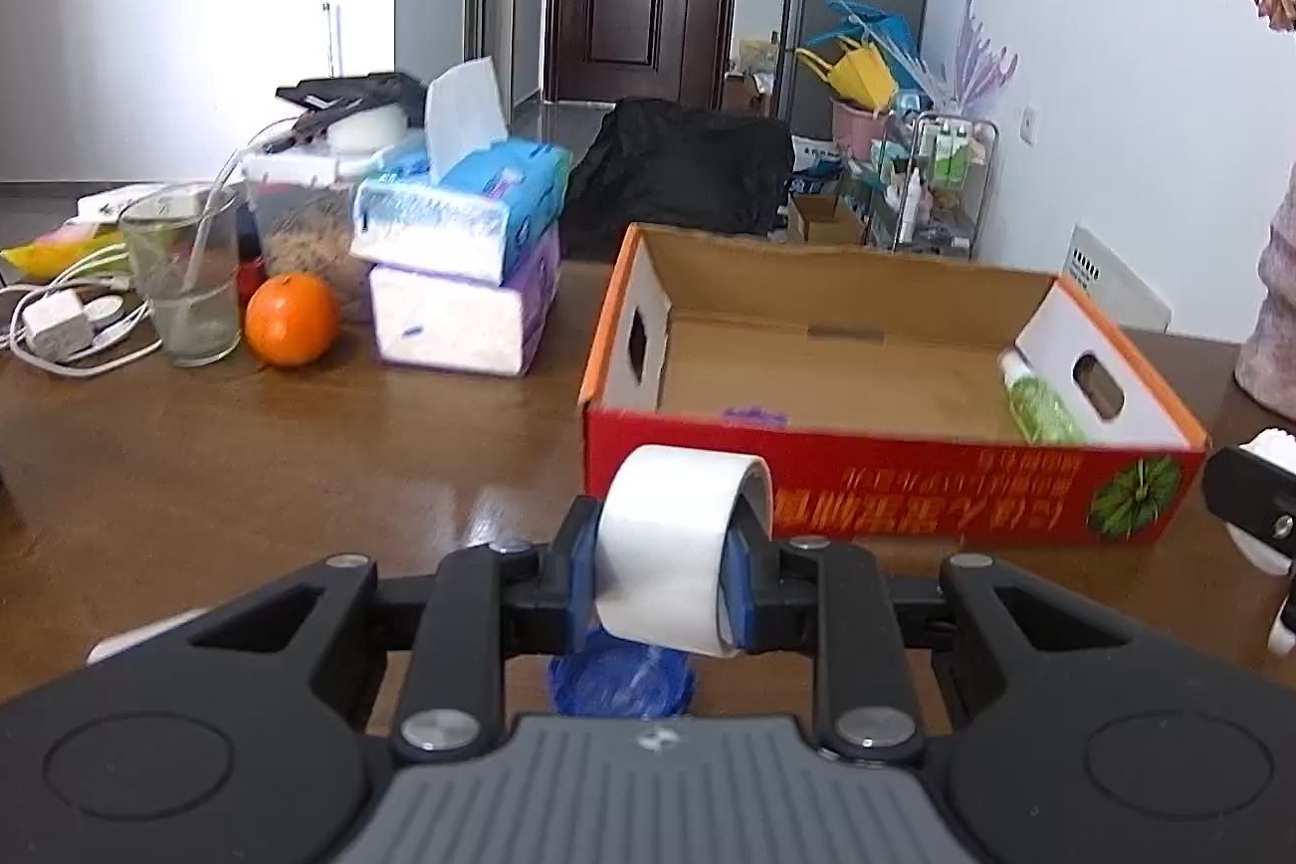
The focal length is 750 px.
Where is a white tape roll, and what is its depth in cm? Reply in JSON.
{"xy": [667, 508], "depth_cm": 12.7}
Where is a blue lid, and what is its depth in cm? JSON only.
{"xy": [617, 678], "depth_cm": 26.6}
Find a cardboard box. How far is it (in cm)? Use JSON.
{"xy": [850, 368], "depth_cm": 50.5}
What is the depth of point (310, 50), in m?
2.481
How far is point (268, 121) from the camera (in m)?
2.620
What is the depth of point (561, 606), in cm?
9.4
